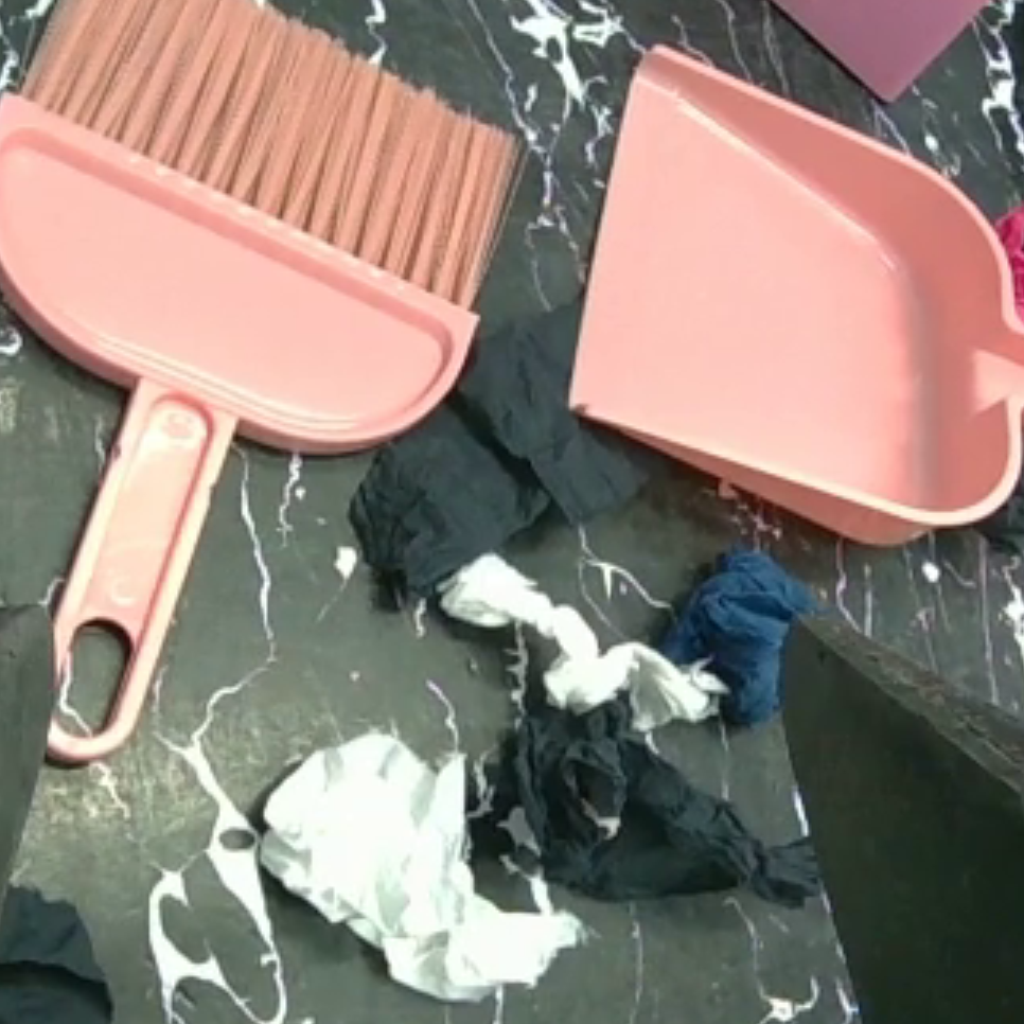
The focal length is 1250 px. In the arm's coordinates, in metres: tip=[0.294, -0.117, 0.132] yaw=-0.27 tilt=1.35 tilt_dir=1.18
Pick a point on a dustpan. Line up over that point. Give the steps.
Dustpan: at (806, 329)
Going straight down, the gripper lands at: (145, 808)
Error right in the image ≈ 0.184 m
Error up in the image ≈ 0.158 m
Image right, in the arm's axes = (cos(yaw), sin(yaw)) = (cos(-0.27), sin(-0.27)) = (0.964, -0.267)
Image up, in the arm's axes = (-sin(yaw), cos(yaw)) = (0.267, 0.964)
Move = error right × image right + error up × image up = 0.184 × (0.964, -0.267) + 0.158 × (0.267, 0.964) = (0.220, 0.103) m
New position = tip + move = (0.294, -0.117) + (0.220, 0.103) = (0.514, -0.014) m
Length of the move = √(0.220² + 0.103²) = 0.243 m
Lined up before the move (within 0.02 m)? 0.243 ≥ 0.02, so no
